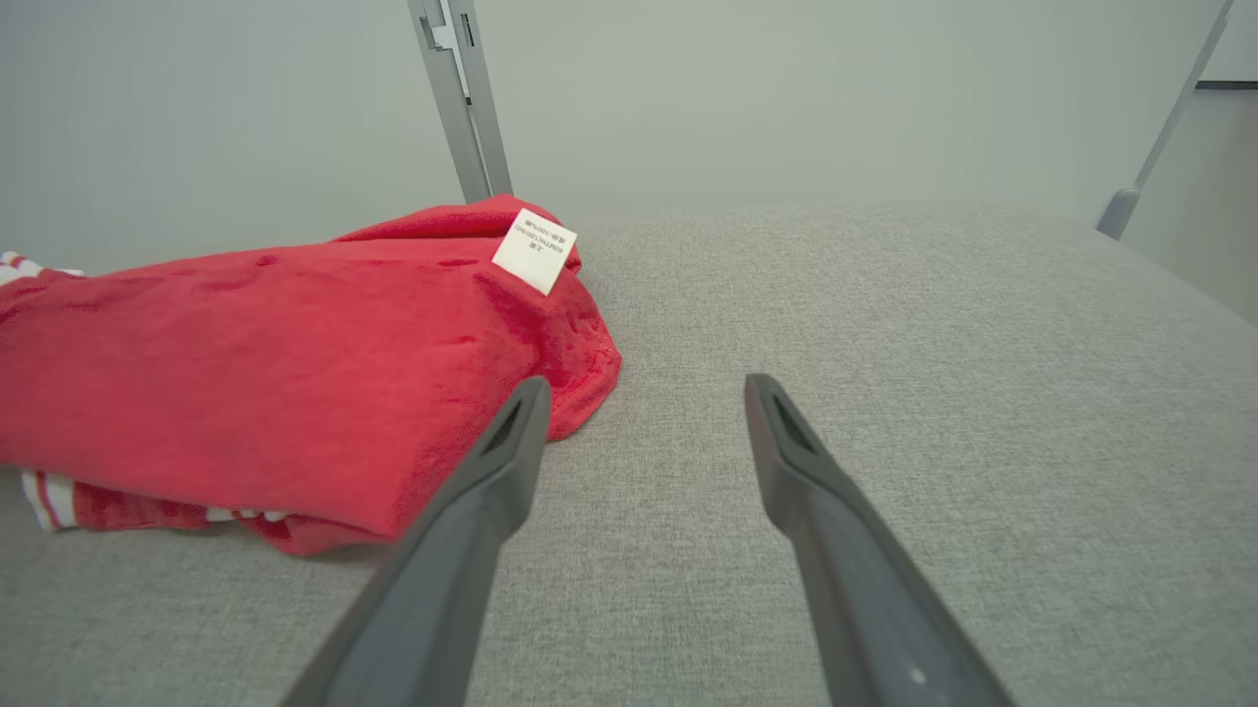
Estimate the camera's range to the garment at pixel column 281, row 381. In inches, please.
I'd estimate 6.4 inches.

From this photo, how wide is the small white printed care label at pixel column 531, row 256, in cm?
Roughly 2.7 centimetres.

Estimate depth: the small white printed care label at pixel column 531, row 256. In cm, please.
About 20.3 centimetres from the camera.

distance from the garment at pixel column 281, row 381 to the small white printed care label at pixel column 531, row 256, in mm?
Estimated: 101 millimetres.

